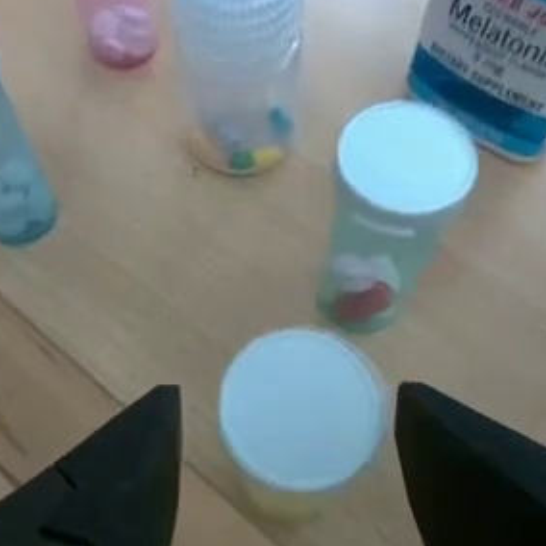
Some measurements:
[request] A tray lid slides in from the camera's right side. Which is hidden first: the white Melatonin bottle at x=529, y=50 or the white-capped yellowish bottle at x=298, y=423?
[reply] the white Melatonin bottle
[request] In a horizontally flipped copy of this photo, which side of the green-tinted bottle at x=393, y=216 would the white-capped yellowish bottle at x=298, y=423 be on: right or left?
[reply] right
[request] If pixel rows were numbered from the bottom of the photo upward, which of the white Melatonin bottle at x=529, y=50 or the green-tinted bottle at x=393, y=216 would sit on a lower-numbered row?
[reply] the green-tinted bottle
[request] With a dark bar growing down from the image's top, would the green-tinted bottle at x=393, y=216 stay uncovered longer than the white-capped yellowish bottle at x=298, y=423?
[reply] no
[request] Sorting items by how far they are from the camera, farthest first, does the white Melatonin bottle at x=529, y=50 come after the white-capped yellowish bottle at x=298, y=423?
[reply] no
